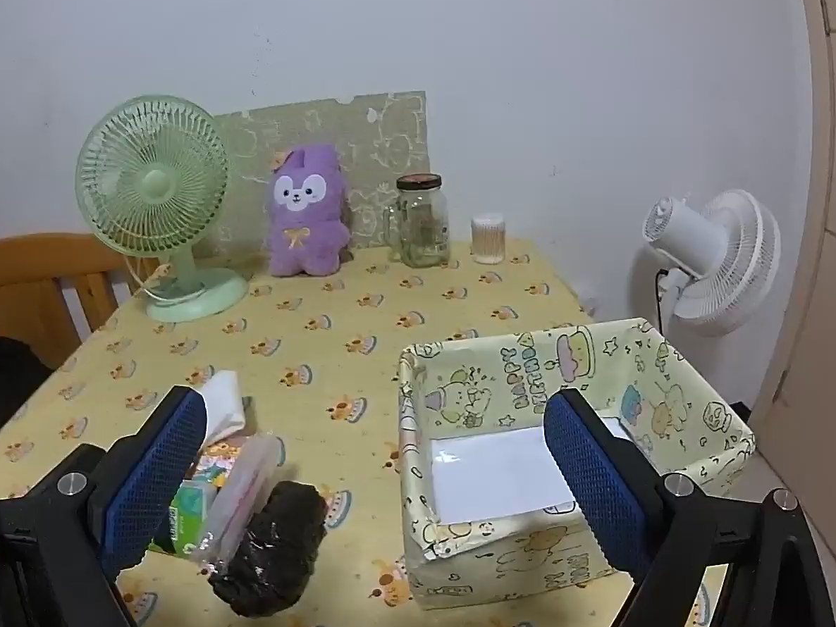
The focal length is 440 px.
Determine the physical width of the purple plush toy. A rough figure will do.
123 millimeters
Need the purple plush toy's length. A rough figure will do.
221 millimeters
Measure how far the green desk fan at (151, 169) and the box at (496, 481) are from each other. A rough figure will do.
498 millimeters
How far from the camera would you say the green desk fan is? A rough figure will do.
477 millimeters
